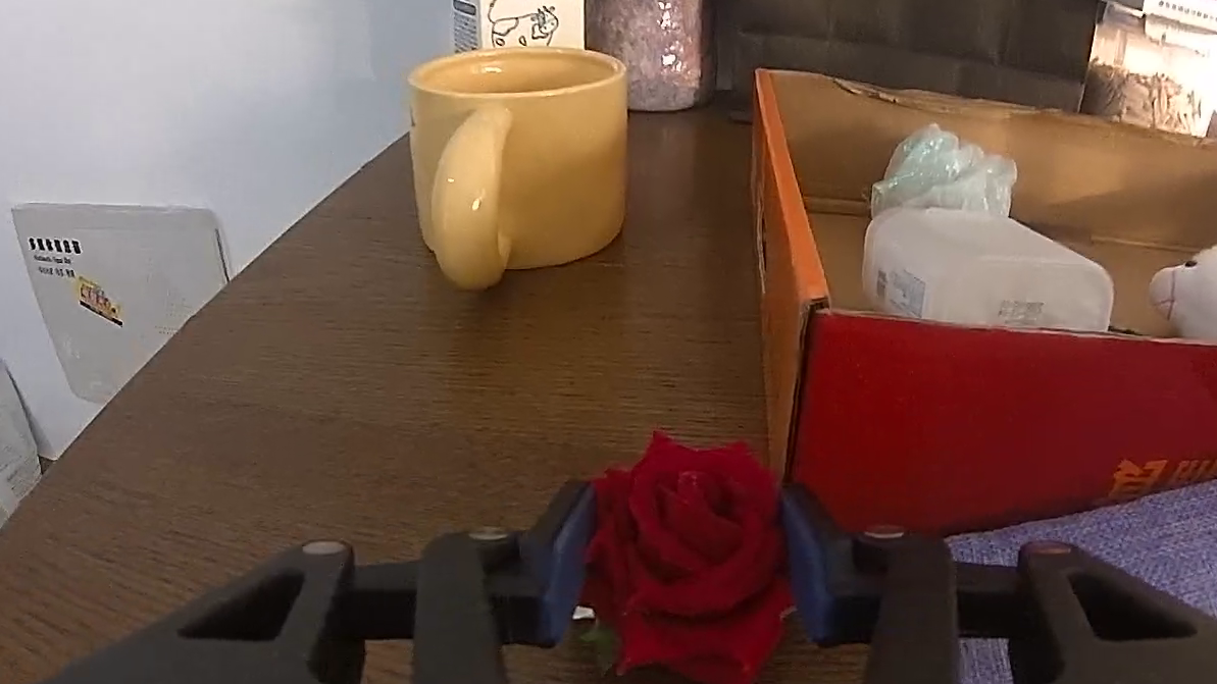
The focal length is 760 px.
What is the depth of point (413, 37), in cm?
62.8
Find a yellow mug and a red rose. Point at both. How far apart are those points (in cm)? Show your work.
Yellow mug: at (521, 164), depth ≈ 28.7 cm
Red rose: at (695, 557), depth ≈ 13.6 cm
Gap across the image ≈ 12.2 cm
Depth gap = 28.7 - 13.6 = 15.1 cm
Straight-line distance = sqrt(gap across the image^2 + depth gap^2) = sqrt(12.2^2 + 15.1^2) = 19.4 cm
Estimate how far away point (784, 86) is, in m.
0.35
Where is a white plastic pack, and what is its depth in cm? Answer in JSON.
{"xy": [980, 276], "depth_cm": 22.3}
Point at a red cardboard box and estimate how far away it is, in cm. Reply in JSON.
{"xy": [1103, 419], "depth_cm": 16.5}
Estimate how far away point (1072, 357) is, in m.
0.15
